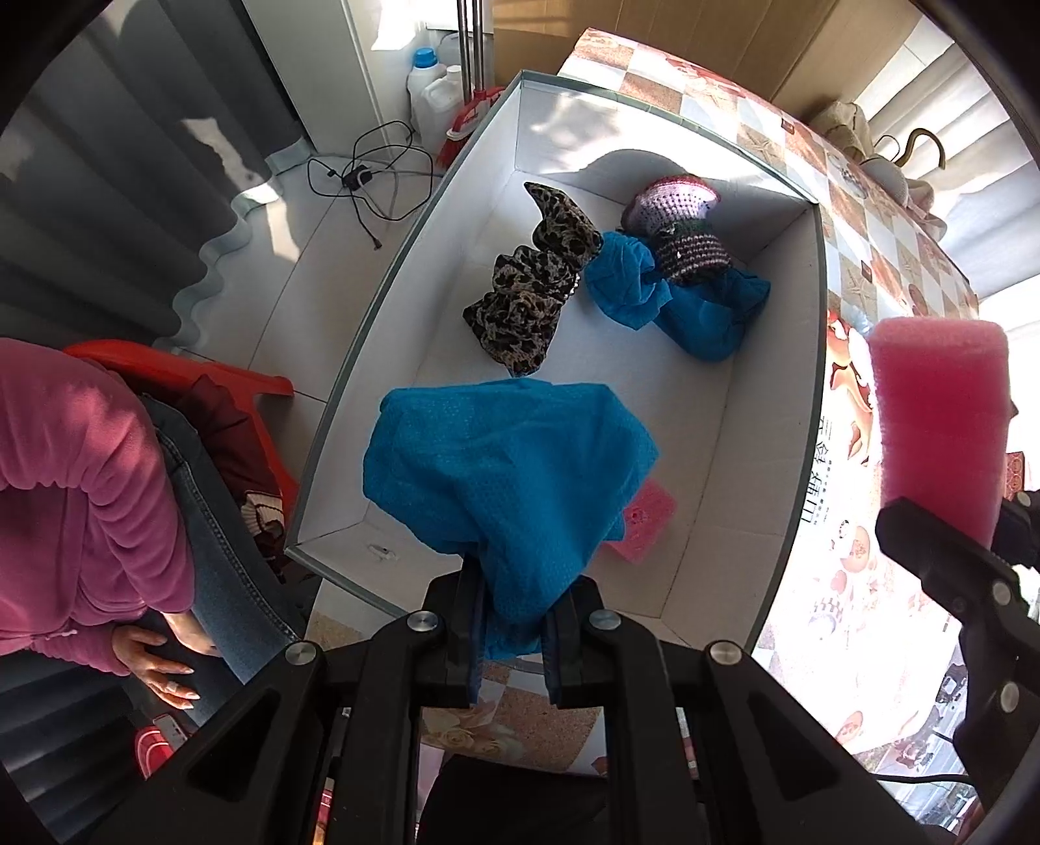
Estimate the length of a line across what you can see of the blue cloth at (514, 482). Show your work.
Real size ≈ 6.1 cm
Opposite edges: (430, 546), (621, 402)
Apparent size = sqrt((621 - 430)^2 + (546 - 402)^2) = 239 px
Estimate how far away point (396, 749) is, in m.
0.046
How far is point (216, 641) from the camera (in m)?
0.326
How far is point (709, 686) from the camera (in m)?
0.059
